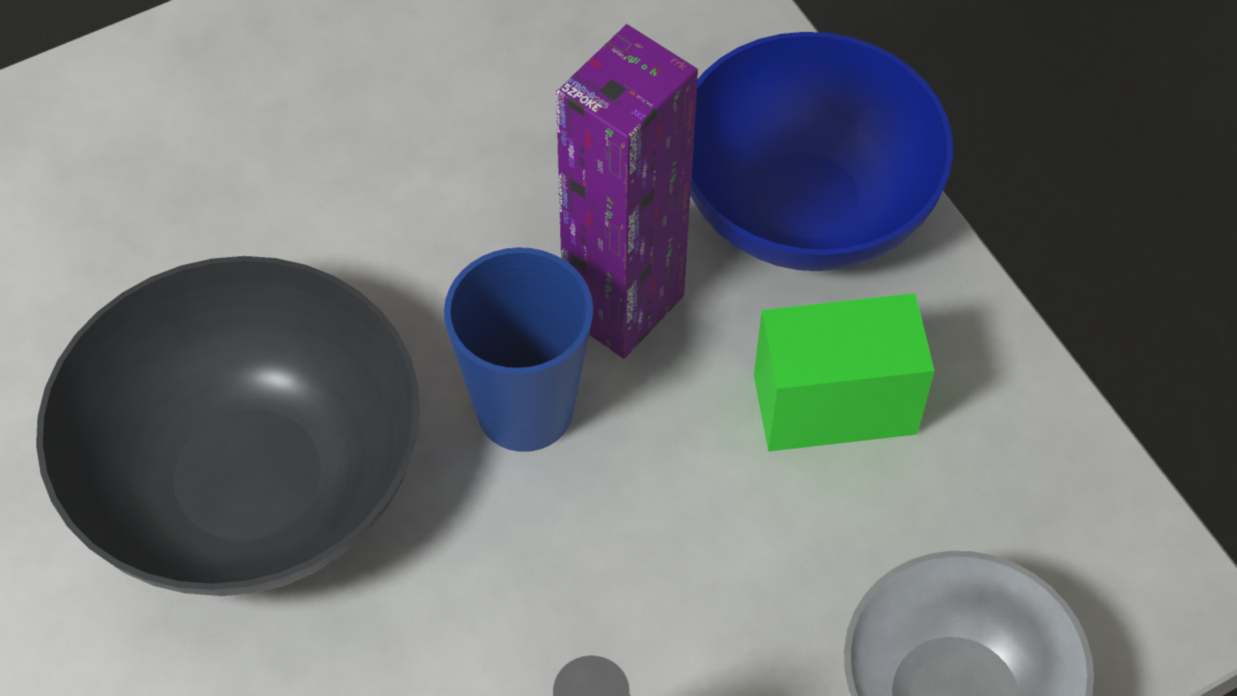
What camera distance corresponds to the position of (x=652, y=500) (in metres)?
1.01

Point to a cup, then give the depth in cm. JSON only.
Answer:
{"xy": [518, 331], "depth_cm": 101.6}

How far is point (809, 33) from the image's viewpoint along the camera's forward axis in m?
1.09

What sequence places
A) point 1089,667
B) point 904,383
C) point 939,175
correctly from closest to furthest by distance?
point 1089,667 → point 904,383 → point 939,175

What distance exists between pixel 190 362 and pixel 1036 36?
55.63 inches

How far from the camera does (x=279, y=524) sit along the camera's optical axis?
996mm

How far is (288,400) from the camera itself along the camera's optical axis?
1.03m

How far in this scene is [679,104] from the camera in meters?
0.92

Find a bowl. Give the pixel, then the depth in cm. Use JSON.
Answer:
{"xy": [228, 425], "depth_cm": 102.3}

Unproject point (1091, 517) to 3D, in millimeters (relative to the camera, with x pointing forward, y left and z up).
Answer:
(1005, -227, -81)

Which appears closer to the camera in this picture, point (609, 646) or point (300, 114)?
point (609, 646)

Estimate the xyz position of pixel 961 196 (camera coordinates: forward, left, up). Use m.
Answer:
(2.123, -0.348, 0.153)

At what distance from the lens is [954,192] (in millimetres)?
2126

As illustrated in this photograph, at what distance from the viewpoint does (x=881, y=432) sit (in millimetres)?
1020

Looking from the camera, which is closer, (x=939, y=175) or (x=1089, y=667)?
(x=1089, y=667)

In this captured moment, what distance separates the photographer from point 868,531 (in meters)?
1.00

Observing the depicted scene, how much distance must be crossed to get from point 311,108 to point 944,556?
0.42 metres

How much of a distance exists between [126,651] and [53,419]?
112 millimetres
